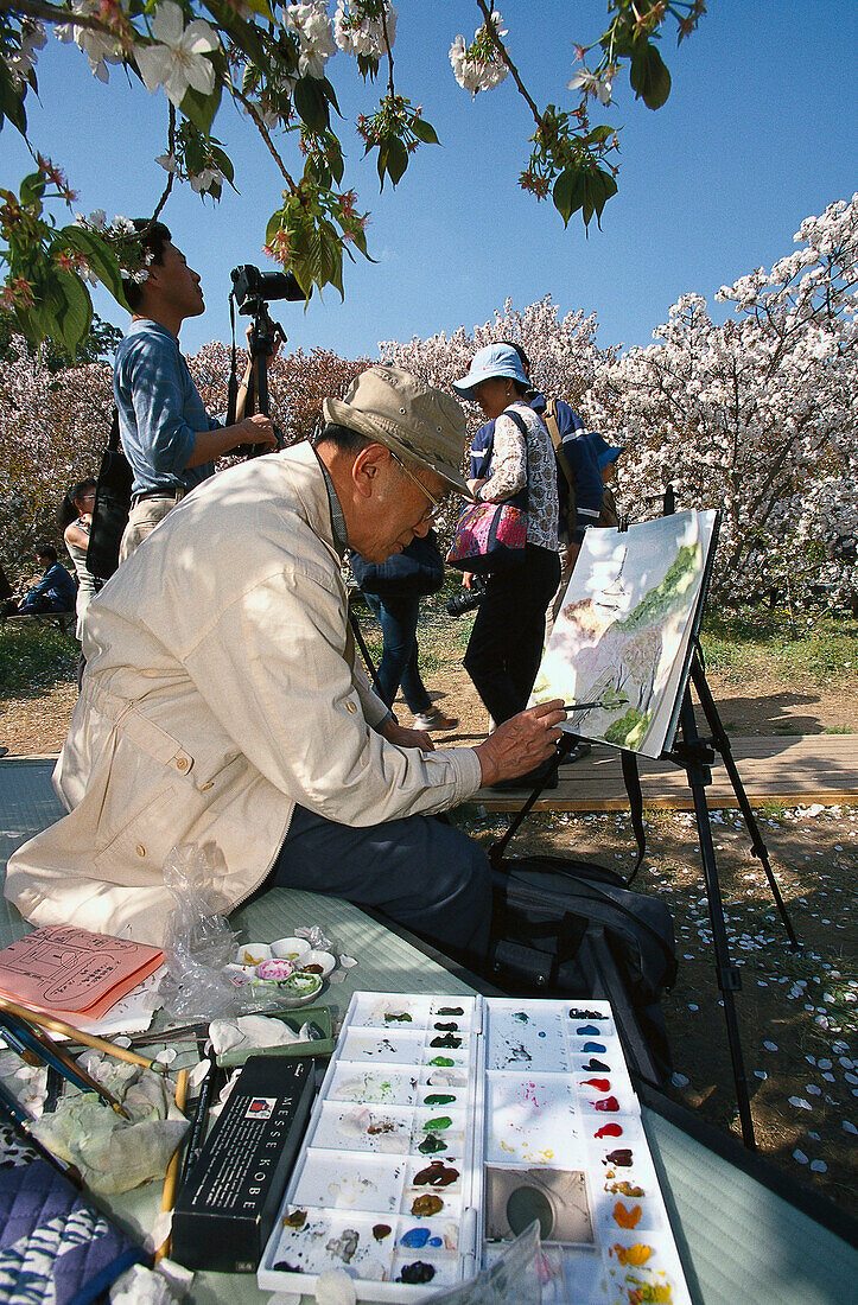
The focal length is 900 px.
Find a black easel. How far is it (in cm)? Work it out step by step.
Position in the image: (697, 774)
Edge pixels: (671, 487), (754, 1150)
Size in pixels = √((754 − 671)² + (1150 − 487)²) = 668 px
Actual size ≈ 88.6 cm
Depth = focal length × actual size ÷ size in pixels = 900 × 88.6 ÷ 668 = 119.4 cm
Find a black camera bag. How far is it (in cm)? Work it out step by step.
Position in the image: (573, 935)
Edge pixels: (495, 870), (671, 1057)
Size in pixels = √((671 − 495)² + (1057 − 870)²) = 257 px
Actual size ≈ 31.9 cm
Depth = focal length × actual size ÷ size in pixels = 900 × 31.9 ÷ 257 = 111.7 cm
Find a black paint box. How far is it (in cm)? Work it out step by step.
Position in the image: (243, 1169)
Edge pixels: (202, 1267), (287, 1061)
Size in pixels = √((287 − 202)² + (1267 − 1061)²) = 223 px
Actual size ≈ 17.7 cm
Depth = focal length × actual size ÷ size in pixels = 900 × 17.7 ÷ 223 = 71.4 cm
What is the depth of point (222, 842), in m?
1.114
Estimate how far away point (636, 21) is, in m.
0.906
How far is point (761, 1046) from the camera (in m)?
1.276
